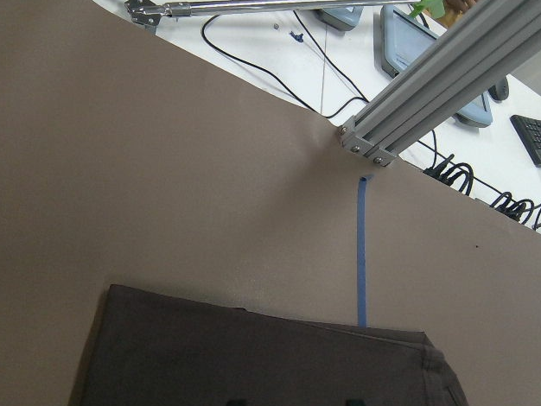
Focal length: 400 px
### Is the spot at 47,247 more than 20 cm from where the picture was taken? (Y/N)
Y

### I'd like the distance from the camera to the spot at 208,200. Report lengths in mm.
342 mm

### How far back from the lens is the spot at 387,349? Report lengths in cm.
36.5 cm

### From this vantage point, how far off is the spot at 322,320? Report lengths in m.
0.346 m

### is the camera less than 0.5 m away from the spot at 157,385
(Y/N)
Y

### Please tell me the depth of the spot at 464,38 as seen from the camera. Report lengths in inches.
13.2 in

